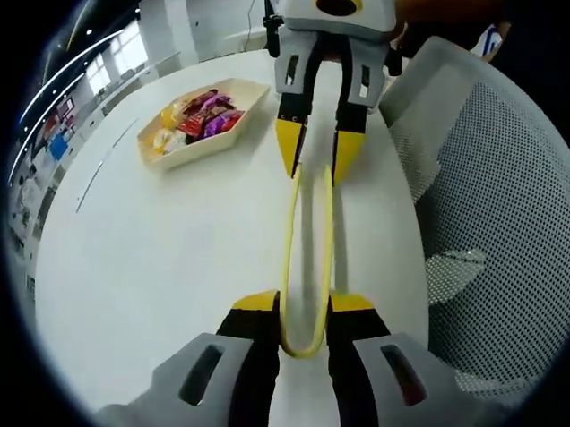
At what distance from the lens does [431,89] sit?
0.507 feet

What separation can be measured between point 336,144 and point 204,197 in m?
0.133

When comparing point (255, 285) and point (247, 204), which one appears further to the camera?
point (247, 204)

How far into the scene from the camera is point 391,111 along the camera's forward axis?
0.233 meters

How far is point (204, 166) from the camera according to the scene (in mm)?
201

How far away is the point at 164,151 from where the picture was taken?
0.203 metres

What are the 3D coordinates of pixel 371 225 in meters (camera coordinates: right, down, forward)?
(0.071, 0.010, 0.145)

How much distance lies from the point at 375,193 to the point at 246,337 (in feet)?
0.505

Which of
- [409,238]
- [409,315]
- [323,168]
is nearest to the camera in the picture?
[409,315]

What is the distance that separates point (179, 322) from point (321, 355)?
114 mm

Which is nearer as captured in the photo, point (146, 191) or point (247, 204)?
point (247, 204)

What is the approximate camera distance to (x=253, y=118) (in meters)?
0.238

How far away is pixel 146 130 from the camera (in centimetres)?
22.8

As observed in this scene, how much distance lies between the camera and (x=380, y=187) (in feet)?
0.532

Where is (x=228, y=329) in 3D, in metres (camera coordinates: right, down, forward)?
(-0.025, 0.049, 0.067)

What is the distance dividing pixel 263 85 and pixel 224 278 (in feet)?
0.837

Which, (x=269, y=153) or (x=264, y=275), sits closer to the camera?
(x=264, y=275)

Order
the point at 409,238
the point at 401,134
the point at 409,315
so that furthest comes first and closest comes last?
the point at 401,134 > the point at 409,238 > the point at 409,315

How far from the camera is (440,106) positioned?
14.8 cm

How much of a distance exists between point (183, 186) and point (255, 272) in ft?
0.424

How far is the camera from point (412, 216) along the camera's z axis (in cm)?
14.4

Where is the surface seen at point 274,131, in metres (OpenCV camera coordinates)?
(-0.014, -0.101, 0.217)

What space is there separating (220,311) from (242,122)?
0.186 metres
